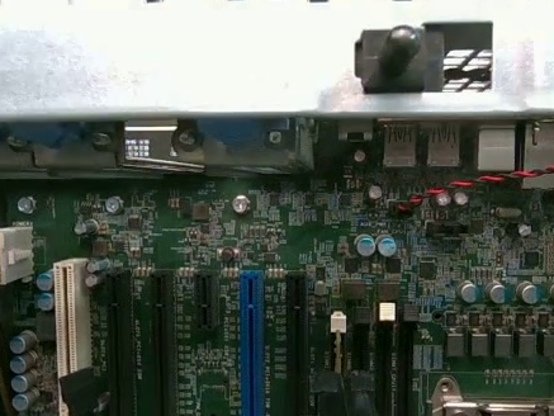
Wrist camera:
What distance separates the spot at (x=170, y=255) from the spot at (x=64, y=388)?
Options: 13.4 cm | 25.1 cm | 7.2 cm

7.2 cm

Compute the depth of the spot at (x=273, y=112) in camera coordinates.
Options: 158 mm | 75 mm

75 mm

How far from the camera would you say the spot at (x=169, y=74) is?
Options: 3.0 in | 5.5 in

3.0 in

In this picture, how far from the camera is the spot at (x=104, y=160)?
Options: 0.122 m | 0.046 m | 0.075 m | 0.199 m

0.122 m

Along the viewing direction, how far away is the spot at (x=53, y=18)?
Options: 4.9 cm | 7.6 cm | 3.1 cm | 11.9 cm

7.6 cm

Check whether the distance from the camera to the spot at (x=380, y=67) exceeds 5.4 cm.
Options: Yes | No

Yes

